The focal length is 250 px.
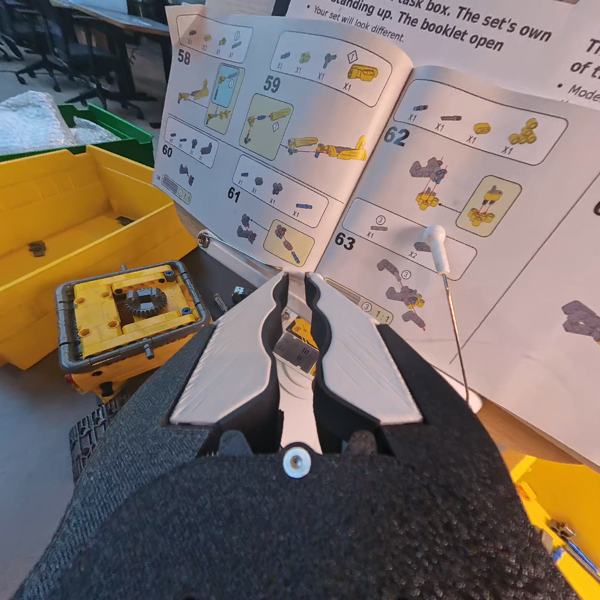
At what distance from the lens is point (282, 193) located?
148mm

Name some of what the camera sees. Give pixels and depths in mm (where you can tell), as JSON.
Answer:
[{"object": "dark gear", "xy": [146, 300], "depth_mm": 205}, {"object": "white-tipped wire page holder", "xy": [436, 247]}, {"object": "open instruction booklet", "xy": [292, 136], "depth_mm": 140}]

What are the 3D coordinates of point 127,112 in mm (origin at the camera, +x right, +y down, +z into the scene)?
(-1853, -2015, 2707)

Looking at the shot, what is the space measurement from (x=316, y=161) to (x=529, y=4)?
103 mm

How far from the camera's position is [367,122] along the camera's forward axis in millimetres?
129

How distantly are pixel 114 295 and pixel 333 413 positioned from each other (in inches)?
8.41

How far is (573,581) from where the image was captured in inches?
8.47

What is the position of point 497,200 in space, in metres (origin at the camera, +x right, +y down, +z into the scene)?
(0.092, -0.046, 0.118)

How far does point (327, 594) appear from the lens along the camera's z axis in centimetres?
3.7

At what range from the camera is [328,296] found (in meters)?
0.11

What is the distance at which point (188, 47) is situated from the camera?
0.18m

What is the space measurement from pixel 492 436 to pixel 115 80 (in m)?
4.27

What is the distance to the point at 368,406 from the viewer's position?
2.63 inches

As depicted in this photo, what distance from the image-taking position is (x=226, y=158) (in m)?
0.17

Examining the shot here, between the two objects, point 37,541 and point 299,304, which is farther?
point 37,541

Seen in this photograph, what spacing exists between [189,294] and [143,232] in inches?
5.59

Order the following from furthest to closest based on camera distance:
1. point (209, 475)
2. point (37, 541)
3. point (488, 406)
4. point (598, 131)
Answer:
point (37, 541)
point (488, 406)
point (598, 131)
point (209, 475)

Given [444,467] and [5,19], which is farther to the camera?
[5,19]
